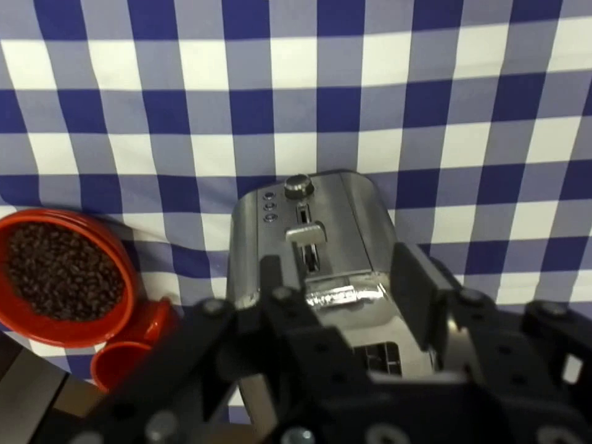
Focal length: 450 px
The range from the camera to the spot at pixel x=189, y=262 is 0.497 metres.
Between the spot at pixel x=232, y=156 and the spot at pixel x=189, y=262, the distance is 0.135 metres.
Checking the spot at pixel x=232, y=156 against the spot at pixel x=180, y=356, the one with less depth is the spot at pixel x=180, y=356.
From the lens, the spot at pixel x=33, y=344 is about 0.545 metres away.
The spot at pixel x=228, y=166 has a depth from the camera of 0.447 metres.
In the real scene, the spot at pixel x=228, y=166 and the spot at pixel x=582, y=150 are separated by 0.336 metres, point to point.
